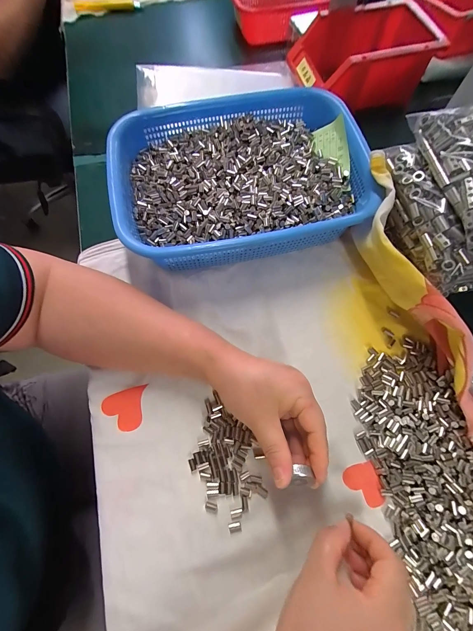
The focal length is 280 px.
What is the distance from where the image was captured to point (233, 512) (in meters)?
0.25

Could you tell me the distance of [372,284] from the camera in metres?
0.33

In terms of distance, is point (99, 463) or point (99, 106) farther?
point (99, 106)

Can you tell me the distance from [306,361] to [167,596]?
240mm

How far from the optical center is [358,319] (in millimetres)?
318

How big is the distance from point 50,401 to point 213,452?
29.8 cm

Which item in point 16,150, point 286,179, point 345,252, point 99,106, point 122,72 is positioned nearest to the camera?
point 286,179

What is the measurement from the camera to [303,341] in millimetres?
307

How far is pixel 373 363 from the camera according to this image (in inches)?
11.82

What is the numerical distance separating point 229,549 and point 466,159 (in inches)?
15.60

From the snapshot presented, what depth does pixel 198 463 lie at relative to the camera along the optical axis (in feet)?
0.87

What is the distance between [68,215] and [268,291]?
1.29 m

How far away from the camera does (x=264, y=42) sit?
0.49 m

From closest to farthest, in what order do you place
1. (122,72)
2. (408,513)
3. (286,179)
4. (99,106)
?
(408,513) < (286,179) < (122,72) < (99,106)

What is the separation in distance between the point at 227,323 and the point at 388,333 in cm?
18.2

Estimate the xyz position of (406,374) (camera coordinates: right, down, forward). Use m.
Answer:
(0.182, 0.063, 0.294)

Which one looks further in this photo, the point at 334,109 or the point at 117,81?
the point at 117,81

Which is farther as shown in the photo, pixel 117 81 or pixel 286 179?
pixel 117 81

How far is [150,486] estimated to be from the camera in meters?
0.26

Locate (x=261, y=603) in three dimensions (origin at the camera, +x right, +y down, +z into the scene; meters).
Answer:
(0.021, 0.241, 0.232)

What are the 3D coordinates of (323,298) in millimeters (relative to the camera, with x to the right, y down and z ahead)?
(102, -20, 325)

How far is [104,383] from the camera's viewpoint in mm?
290

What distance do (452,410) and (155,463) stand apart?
0.975 feet
